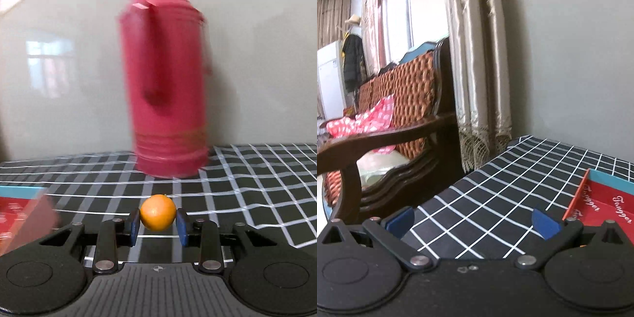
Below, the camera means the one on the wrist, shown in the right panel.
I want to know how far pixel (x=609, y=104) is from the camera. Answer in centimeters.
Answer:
38.9
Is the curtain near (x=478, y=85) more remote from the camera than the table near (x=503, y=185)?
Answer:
Yes
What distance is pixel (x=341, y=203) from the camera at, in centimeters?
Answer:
44.0
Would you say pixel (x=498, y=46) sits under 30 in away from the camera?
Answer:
Yes
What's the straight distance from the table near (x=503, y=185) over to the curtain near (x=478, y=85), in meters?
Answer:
0.322
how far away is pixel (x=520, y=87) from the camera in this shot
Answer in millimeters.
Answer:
573
